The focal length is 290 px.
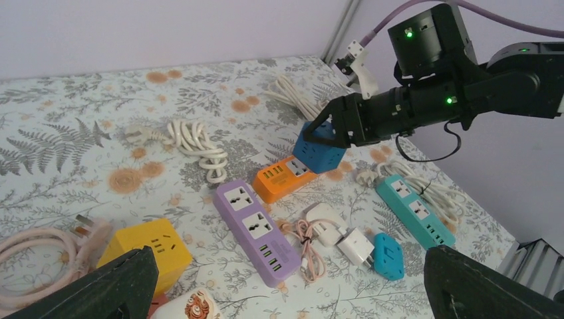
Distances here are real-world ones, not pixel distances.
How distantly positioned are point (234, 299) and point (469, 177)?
2.112ft

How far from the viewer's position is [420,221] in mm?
513

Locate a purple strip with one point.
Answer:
(256,230)

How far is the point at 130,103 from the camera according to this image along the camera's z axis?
1.711ft

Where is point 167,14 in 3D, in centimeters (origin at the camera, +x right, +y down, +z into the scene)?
(-22.1, -27.5, 54.4)

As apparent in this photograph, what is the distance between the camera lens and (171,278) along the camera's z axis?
0.291m

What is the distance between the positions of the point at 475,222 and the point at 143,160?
26.05 inches

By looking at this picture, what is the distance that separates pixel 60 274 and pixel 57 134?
222 mm

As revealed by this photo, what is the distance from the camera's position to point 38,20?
1.437 ft

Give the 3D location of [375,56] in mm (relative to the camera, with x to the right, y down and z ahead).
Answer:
(261, -288, 812)

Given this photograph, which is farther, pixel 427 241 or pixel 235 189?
pixel 427 241

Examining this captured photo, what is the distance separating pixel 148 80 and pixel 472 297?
0.628 meters

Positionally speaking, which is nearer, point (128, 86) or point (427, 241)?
point (427, 241)

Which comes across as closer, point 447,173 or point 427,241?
point 427,241

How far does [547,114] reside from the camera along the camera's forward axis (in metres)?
0.281

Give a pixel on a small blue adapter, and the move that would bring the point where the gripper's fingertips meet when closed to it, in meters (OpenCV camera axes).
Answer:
(388, 255), offset (0.163, 0.117, 0.353)

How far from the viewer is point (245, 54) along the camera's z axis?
0.740 metres

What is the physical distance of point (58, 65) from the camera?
500 millimetres

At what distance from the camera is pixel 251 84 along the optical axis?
0.686 m
